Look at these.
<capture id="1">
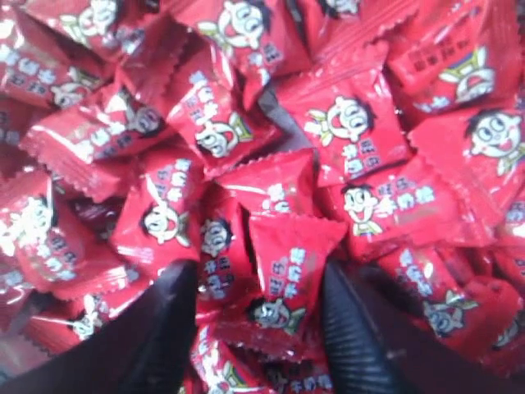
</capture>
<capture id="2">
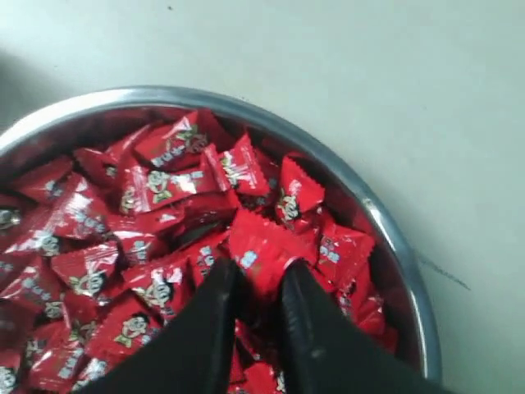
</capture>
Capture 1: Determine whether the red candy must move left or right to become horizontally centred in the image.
Right.
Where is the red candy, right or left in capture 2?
Left.
